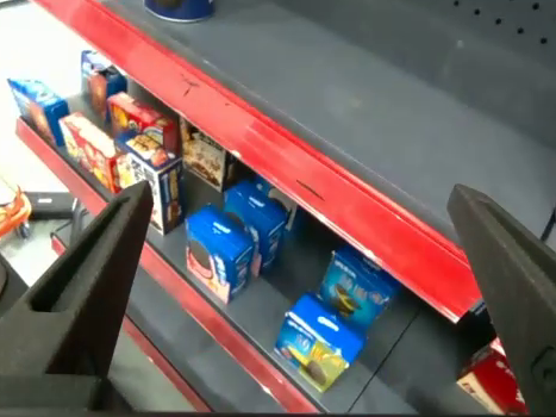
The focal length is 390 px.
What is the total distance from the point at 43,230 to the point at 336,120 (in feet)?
4.398

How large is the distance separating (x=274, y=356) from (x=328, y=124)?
0.404m

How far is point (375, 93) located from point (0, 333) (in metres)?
0.303

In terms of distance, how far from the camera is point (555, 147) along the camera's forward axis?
297 millimetres

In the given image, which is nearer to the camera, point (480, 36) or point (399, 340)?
point (480, 36)

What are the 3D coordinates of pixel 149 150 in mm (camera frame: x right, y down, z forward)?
(-203, -91, 611)

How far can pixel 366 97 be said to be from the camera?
31.2 centimetres

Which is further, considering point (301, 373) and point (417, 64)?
point (301, 373)

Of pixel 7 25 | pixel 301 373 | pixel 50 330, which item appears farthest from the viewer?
pixel 7 25

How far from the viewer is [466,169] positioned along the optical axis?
270 millimetres

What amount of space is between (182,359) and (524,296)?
0.968 meters

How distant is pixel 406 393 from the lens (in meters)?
0.565

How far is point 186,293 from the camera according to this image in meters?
0.651

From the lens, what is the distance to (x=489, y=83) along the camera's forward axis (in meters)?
0.345

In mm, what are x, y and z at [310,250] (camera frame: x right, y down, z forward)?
(56, 74, 689)

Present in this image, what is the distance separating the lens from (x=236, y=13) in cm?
37.6

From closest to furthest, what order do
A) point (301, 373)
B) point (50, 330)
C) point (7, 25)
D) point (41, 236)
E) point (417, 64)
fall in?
point (50, 330)
point (417, 64)
point (301, 373)
point (41, 236)
point (7, 25)

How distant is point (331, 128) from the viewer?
284 mm

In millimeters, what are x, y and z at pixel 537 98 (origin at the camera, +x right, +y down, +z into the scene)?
(227, -96, 339)

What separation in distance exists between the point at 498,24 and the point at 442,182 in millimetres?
266

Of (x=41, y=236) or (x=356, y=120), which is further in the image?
(x=41, y=236)

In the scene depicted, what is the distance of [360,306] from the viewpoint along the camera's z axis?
22.36 inches
